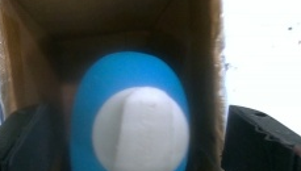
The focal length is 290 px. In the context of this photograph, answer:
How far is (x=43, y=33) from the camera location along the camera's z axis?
20.7cm

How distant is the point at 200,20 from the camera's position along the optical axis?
0.15 meters

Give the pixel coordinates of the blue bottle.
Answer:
(128, 149)

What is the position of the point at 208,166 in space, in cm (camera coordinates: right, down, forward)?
(2.7, 3.8, 13.8)

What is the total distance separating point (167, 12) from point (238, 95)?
14.1cm

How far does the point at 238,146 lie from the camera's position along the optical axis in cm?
9.5

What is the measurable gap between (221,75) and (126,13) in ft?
0.33

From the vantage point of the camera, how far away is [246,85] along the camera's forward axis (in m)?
0.31

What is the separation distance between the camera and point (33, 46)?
171 mm

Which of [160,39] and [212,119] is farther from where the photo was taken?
[160,39]

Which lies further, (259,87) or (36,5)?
(259,87)

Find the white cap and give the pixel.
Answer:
(141, 134)

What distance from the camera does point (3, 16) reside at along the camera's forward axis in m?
0.12

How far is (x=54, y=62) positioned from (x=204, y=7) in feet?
0.50

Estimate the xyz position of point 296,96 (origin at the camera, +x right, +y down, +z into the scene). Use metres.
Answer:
(0.148, 0.012, 0.316)

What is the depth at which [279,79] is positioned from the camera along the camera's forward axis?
0.31 metres

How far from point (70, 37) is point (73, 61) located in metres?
0.03

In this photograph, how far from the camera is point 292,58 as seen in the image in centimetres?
31.8

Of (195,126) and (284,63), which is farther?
(284,63)
